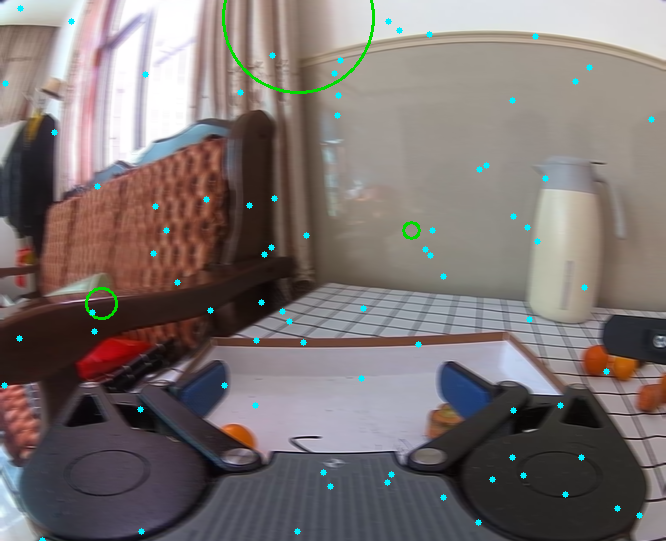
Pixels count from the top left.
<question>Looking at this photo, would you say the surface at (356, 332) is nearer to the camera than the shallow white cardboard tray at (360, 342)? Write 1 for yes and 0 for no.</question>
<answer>0</answer>
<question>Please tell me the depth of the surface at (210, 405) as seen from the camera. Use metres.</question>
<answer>Roughly 0.107 meters from the viewpoint.</answer>
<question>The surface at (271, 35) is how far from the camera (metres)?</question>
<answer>About 0.651 meters from the camera.</answer>
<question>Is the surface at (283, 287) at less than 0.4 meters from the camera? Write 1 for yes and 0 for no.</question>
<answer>0</answer>
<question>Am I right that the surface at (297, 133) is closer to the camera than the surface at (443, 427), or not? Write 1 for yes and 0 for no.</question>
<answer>0</answer>
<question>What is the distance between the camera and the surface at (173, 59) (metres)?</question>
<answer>Approximately 1.109 meters.</answer>
